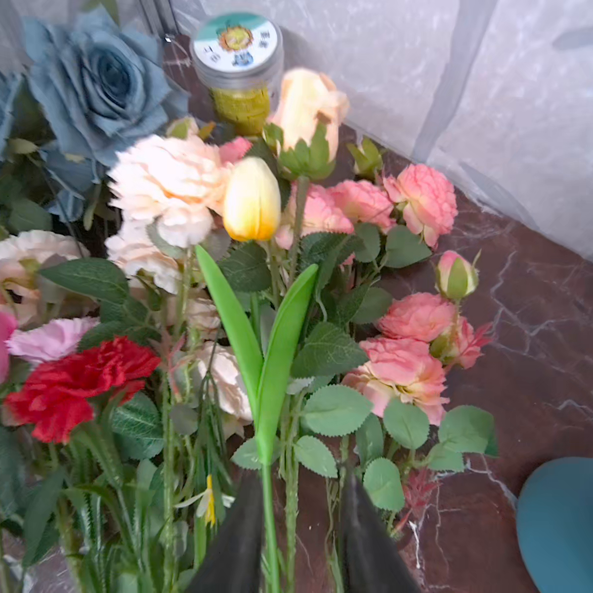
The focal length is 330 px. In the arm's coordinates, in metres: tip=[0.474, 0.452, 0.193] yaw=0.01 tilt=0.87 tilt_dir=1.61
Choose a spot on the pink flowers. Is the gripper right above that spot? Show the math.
Pink flowers: at (401, 370)
Going straight down, the gripper lands at: (306, 469)
Offset right in the picture ~ 0.062 m
Offset up in the picture ~ 0.055 m
Picture right, in the arm's axes = (cos(yaw), sin(yaw)) = (cos(0.01), sin(0.01)) = (1.000, 0.010)
Picture up, in the arm's axes = (-sin(yaw), cos(yaw)) = (-0.010, 1.000)
Move = offset right * picture right + offset up * picture up = 0.062 * (1.000, 0.010) + 0.055 * (-0.010, 1.000) = (0.061, 0.056) m
New position = tip + move = (0.474, 0.452) + (0.061, 0.056) = (0.535, 0.508) m
Length of the move = sqrt(0.061**2 + 0.056**2) = 0.083 m
Lined up (within 0.02 m)? 0.083 >= 0.02, so no
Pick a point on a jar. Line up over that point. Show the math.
Jar: at (237, 67)
Going straight down, the gripper lands at: (306, 469)
Offset right in the picture ~ -0.060 m
Offset up in the picture ~ 0.294 m
Picture right, in the arm's axes = (cos(yaw), sin(yaw)) = (cos(0.01), sin(0.01)) = (1.000, 0.010)
Picture up, in the arm's axes = (-sin(yaw), cos(yaw)) = (-0.010, 1.000)
Move = offset right * picture right + offset up * picture up = -0.060 * (1.000, 0.010) + 0.294 * (-0.010, 1.000) = (-0.063, 0.293) m
New position = tip + move = (0.474, 0.452) + (-0.063, 0.293) = (0.411, 0.745) m
Length of the move = sqrt((-0.063)**2 + 0.293**2) = 0.300 m
Lined up to begin with (within 0.02 m)? 0.300 >= 0.02, so no
